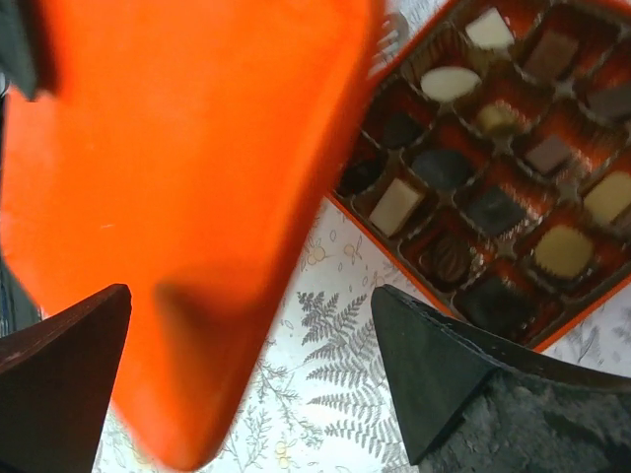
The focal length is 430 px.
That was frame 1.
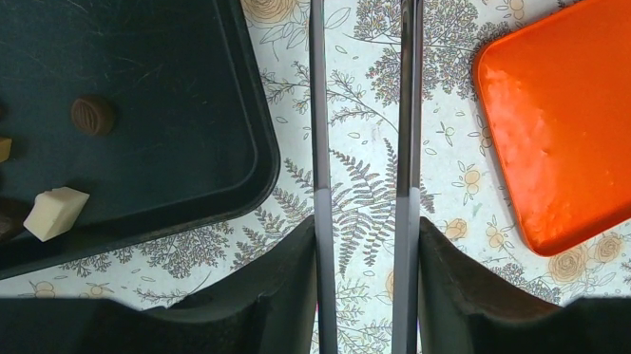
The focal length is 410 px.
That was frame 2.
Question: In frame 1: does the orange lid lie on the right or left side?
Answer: Left

